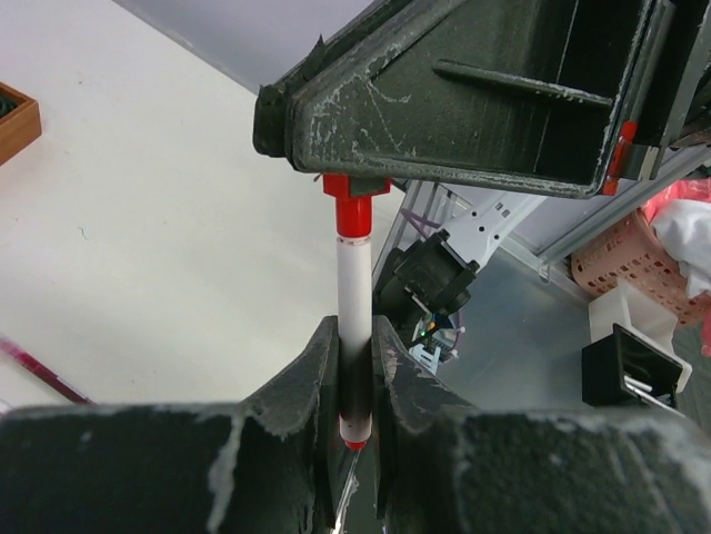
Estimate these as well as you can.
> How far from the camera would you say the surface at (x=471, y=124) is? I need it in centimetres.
I'd say 9.6 centimetres.
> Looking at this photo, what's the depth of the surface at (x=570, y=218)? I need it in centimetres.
The camera is 76.9 centimetres from the surface at (x=570, y=218).
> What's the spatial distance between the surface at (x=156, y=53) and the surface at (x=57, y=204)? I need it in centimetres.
~31.4 centimetres
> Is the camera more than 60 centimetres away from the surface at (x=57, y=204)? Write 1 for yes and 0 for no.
0
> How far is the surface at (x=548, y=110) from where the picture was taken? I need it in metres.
Roughly 0.107 metres.
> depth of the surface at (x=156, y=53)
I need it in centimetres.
Maybe 64.3 centimetres.
